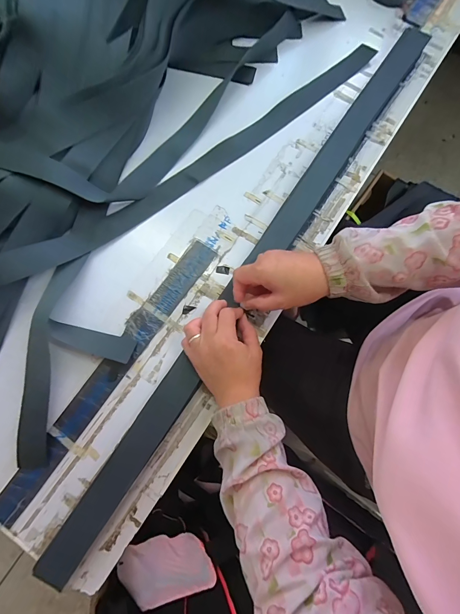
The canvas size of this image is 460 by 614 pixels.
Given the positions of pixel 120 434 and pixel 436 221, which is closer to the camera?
pixel 436 221

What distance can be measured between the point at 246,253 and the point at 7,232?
0.33m

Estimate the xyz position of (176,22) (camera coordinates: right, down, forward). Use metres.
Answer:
(-0.086, -0.457, 0.478)

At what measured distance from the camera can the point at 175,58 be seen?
1.703ft

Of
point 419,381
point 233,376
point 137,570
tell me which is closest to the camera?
point 419,381

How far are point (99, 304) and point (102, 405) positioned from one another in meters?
0.14

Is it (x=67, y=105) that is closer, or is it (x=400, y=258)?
(x=400, y=258)

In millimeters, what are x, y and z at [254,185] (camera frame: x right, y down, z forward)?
(40, -199, 488)

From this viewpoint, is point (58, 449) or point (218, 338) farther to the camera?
point (58, 449)

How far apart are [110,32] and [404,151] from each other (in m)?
1.49

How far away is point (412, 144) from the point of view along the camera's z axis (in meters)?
1.43

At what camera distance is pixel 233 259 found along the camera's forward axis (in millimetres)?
459

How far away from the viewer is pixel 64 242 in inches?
17.00

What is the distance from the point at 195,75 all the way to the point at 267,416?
1.905ft

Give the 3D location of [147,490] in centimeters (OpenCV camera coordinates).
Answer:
(-10.6, 23.6, 38.3)

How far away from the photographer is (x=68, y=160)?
1.421 feet

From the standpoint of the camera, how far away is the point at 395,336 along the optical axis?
0.39 m

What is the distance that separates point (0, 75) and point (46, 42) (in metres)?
0.07

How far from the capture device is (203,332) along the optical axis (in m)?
0.37

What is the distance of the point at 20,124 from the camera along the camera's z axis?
407 millimetres

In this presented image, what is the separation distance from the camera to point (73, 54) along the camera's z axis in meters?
0.41

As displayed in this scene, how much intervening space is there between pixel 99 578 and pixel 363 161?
27.61 inches

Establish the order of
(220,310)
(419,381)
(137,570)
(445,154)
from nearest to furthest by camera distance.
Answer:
1. (419,381)
2. (220,310)
3. (137,570)
4. (445,154)
